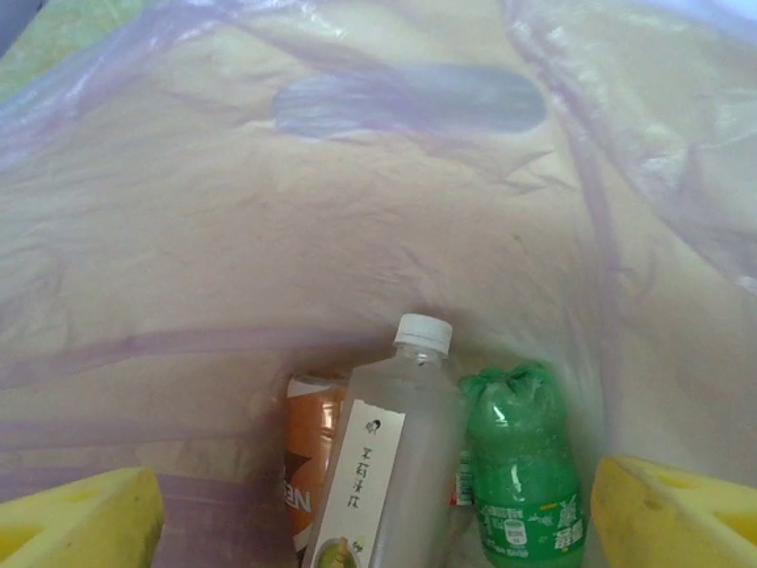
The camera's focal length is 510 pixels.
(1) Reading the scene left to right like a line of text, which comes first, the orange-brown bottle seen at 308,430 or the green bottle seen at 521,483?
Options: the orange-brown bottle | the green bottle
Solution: the orange-brown bottle
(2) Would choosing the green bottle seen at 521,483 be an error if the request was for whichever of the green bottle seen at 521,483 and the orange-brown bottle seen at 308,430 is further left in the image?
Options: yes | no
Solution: yes
